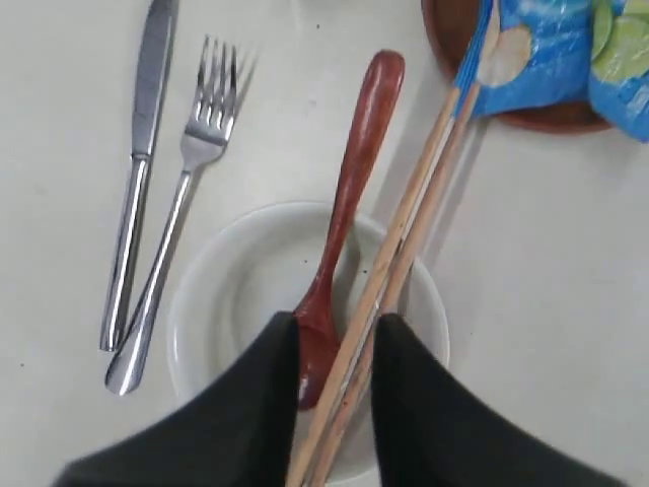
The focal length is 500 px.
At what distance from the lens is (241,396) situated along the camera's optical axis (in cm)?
8.0

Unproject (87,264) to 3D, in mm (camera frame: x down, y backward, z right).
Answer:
(24, -298, -139)

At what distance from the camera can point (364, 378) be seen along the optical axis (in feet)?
0.82

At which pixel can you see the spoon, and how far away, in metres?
(355, 172), 0.213 metres

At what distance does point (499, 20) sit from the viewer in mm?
225

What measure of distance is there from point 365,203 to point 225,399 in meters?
0.21

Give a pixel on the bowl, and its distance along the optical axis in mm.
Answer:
(218,294), 259 mm

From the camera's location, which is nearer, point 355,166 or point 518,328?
point 355,166

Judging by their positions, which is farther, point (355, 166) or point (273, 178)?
point (273, 178)

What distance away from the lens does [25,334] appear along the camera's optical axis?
303mm

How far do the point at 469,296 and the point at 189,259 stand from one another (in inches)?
6.29

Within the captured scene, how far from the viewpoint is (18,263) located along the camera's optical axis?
0.994 feet

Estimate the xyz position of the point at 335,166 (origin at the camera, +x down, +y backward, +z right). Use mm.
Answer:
(-32, -281, 7)

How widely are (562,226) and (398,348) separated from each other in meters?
0.20

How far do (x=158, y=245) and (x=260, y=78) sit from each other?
11.3 cm

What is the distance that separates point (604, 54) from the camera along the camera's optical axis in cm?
21.2

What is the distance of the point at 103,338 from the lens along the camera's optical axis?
11.66 inches

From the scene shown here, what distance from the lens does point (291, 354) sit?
10.0cm

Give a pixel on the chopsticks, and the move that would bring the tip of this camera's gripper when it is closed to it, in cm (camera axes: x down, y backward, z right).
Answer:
(431, 197), offset (-4.7, -13.3, 5.3)

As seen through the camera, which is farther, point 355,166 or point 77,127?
point 77,127
